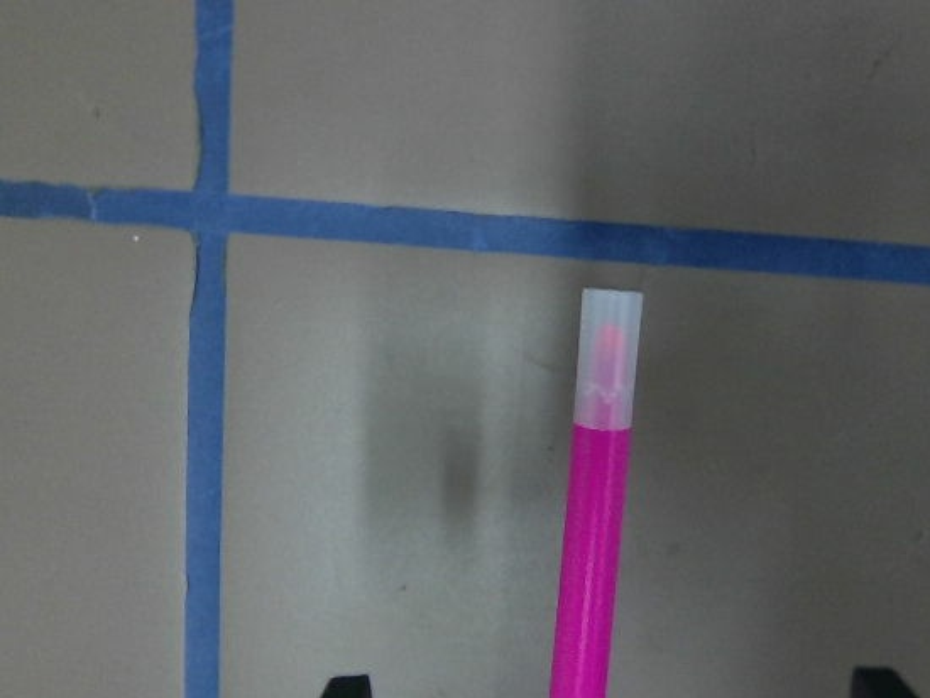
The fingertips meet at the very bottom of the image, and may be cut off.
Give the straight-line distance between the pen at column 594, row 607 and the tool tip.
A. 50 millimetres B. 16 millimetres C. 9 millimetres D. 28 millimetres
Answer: A
